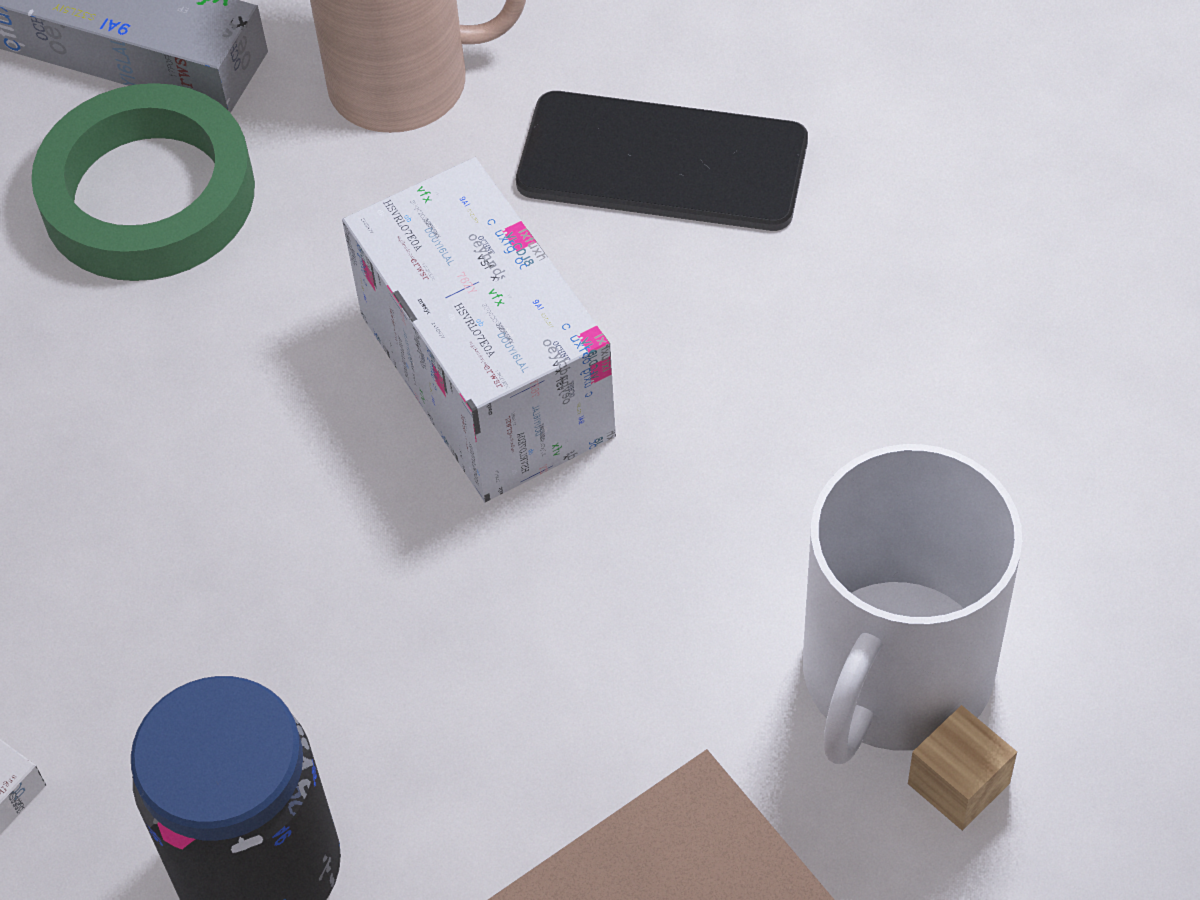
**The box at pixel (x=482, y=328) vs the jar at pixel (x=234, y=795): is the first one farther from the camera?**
yes

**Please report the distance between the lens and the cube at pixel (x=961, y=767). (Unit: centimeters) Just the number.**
103.8

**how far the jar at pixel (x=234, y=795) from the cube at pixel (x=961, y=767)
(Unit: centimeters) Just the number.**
30.4

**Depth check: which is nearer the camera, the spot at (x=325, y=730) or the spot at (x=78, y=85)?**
spot at (x=325, y=730)

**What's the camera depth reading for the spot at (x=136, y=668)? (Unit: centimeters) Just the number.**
111.5

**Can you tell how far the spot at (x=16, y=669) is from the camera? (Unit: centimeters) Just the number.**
111.7

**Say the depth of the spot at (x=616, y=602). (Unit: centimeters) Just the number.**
112.4

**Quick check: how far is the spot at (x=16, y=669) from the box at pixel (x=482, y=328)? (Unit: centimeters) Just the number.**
26.0

